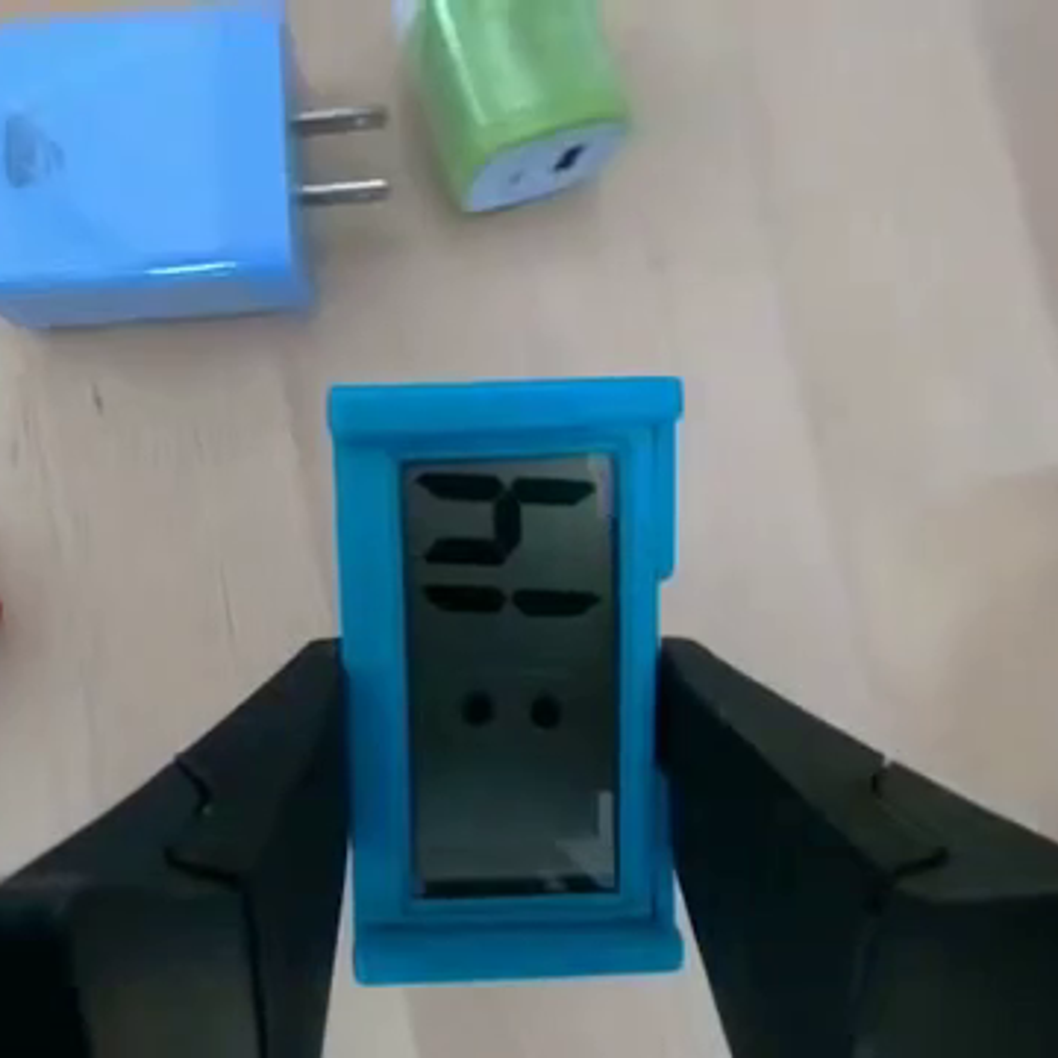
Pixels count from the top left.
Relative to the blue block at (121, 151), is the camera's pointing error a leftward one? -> no
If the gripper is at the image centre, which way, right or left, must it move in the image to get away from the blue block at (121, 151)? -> right
